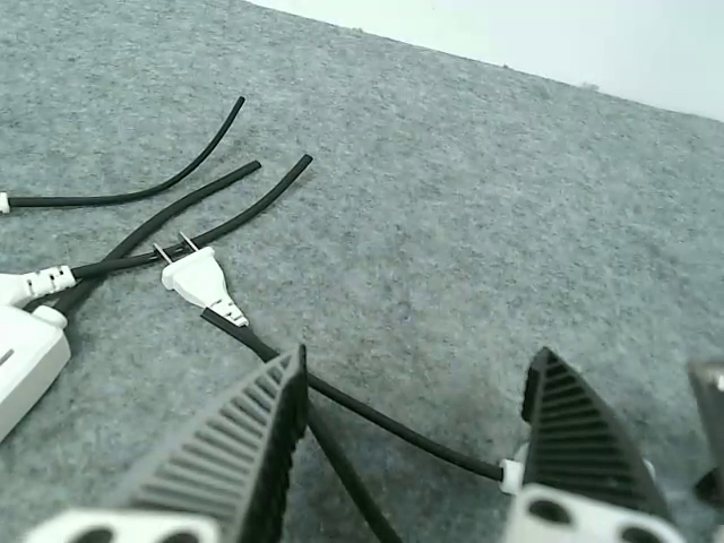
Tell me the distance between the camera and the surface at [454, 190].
256 mm.
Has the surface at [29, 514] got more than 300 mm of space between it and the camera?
No.
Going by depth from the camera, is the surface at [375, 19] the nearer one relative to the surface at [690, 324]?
No.
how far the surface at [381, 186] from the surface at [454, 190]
38 mm.
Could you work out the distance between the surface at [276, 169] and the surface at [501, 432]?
149 mm.
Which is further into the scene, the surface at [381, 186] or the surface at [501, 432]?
The surface at [381, 186].
